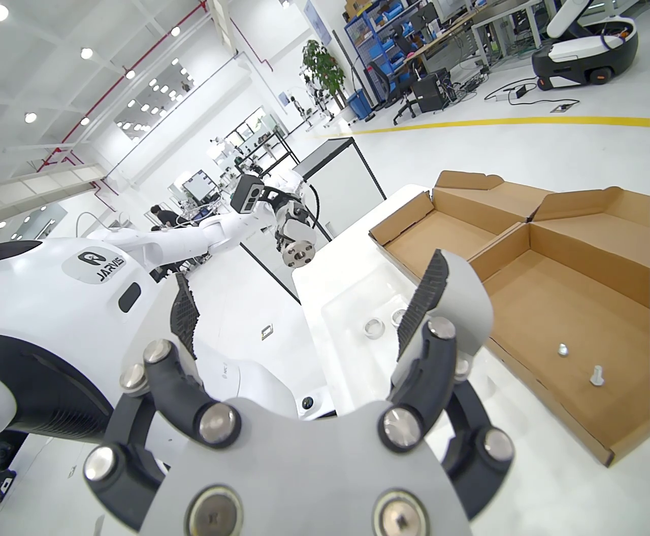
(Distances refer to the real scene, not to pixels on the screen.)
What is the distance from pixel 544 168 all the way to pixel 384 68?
3.305 meters

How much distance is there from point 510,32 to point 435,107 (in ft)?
4.993

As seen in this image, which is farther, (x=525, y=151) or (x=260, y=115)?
(x=260, y=115)

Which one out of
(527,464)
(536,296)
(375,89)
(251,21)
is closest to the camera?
(527,464)

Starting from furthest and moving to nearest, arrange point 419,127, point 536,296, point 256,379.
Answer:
1. point 419,127
2. point 256,379
3. point 536,296

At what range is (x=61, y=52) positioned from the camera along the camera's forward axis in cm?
331.4

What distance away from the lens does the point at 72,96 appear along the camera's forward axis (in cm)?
421.5

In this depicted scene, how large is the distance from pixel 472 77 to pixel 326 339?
4367mm

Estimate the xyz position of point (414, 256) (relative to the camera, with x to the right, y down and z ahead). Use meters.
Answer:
(0.270, -0.008, 0.650)

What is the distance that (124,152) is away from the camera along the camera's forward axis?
5489 mm

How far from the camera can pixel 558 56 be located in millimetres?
1710

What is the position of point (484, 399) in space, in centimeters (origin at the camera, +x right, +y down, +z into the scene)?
(25.8, 20.9, 34.9)

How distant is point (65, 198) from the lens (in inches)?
193.43

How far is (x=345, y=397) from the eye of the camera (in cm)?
48.7

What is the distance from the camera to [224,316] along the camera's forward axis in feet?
9.118

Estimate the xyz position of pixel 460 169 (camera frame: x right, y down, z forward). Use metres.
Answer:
(1.292, -0.791, 2.069)

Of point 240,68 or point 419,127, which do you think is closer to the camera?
point 419,127

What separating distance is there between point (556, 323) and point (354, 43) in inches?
198.96

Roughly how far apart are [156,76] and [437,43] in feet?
17.852

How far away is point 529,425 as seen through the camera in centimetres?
29.8

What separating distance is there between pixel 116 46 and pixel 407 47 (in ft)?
16.233

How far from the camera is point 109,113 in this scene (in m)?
5.061

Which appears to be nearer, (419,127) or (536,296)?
(536,296)
